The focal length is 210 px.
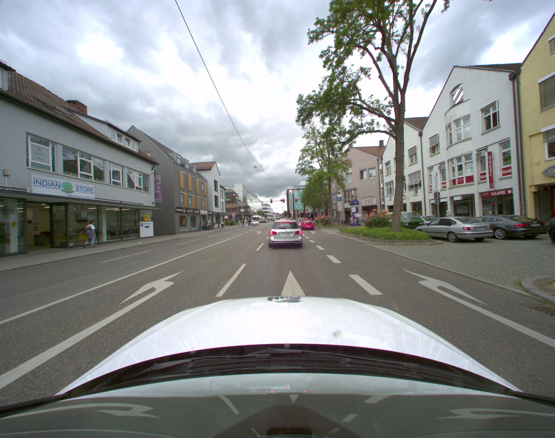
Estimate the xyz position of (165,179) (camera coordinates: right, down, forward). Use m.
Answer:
(-14.50, -4.70, 26.06)

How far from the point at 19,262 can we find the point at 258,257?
33.8 feet

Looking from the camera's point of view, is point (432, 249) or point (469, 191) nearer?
point (432, 249)

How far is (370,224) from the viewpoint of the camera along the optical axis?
15.2 meters

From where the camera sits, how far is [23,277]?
250 inches

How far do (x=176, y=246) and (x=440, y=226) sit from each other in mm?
16230

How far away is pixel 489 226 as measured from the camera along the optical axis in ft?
36.3

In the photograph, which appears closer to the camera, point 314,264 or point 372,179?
point 314,264

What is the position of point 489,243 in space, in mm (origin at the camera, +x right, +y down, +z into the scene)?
(10497, 1285, 10480)

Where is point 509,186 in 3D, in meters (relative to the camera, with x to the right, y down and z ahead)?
(17.86, -2.42, 16.27)

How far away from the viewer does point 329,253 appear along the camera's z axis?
894 centimetres

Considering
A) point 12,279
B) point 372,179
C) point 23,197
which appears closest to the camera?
point 12,279

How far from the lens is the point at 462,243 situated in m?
11.2

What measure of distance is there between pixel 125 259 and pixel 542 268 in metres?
14.1

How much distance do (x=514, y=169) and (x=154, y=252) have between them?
25310 millimetres

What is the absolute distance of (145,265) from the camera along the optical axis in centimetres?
714

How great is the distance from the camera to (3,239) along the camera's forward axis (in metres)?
10.5

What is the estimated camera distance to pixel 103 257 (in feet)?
32.8

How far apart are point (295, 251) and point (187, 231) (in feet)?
78.5

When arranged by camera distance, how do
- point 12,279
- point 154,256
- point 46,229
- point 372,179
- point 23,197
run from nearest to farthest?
point 12,279 < point 154,256 < point 23,197 < point 46,229 < point 372,179

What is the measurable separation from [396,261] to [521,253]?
218 inches

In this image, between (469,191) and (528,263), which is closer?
(528,263)

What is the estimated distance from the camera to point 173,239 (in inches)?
757
